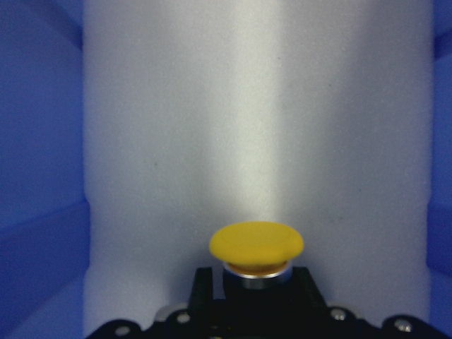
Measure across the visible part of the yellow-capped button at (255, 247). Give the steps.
Actual size ≈ 4.5 cm
Endpoints: (210, 247), (303, 247)
Size in the image = 303 − 210 = 93 px
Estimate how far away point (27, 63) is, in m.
0.115
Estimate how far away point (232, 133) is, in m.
0.165
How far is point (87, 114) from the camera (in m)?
0.160
